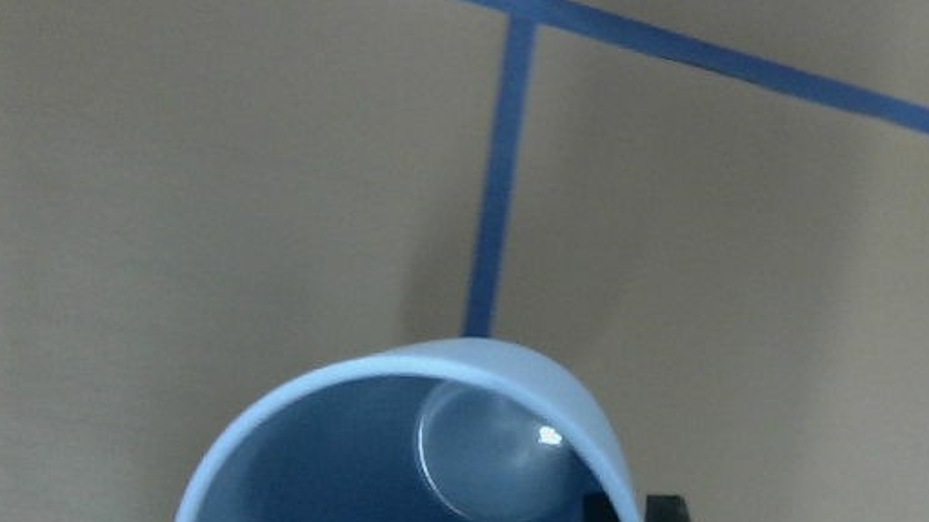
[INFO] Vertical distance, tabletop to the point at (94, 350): 0.0 inches
